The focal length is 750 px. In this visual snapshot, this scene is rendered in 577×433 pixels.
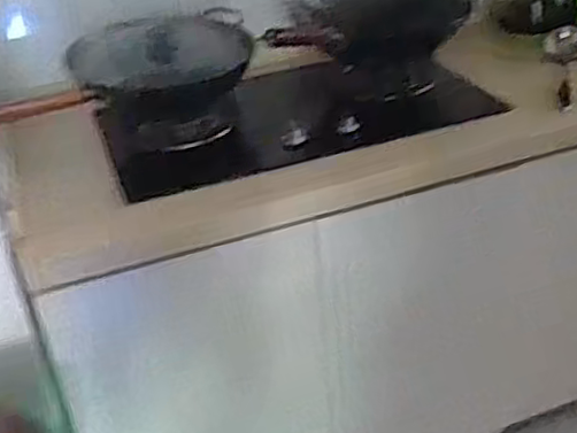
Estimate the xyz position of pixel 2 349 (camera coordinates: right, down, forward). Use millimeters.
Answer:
(-433, 202, 1162)

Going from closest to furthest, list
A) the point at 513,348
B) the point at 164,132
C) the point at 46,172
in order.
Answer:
1. the point at 46,172
2. the point at 164,132
3. the point at 513,348

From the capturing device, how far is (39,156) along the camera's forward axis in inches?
50.31

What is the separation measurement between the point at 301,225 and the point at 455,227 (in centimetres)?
34.5

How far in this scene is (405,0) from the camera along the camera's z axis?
4.597 ft

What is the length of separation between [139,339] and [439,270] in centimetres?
58.3

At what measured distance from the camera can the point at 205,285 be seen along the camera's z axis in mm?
1254

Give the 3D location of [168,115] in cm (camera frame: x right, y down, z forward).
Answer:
(-21.6, -18.2, 135.8)

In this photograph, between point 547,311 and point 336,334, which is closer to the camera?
point 336,334

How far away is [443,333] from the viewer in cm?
152.4

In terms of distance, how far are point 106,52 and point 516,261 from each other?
0.868 meters

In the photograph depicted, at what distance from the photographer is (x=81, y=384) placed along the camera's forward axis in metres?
1.249

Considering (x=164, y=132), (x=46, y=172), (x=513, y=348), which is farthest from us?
(x=513, y=348)

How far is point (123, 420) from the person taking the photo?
1300 millimetres

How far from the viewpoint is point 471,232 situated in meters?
1.397

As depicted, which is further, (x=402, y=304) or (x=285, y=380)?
(x=402, y=304)

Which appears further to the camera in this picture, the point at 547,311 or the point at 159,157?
the point at 547,311

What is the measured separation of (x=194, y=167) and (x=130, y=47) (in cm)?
24.4

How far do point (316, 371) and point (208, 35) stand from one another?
0.646 metres

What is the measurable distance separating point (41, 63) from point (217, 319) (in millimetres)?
651

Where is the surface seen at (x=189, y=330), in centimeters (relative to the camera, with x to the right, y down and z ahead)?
(-16.8, 19.2, 128.4)

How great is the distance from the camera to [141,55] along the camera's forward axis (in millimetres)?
1351

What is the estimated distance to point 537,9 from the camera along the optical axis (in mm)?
1561
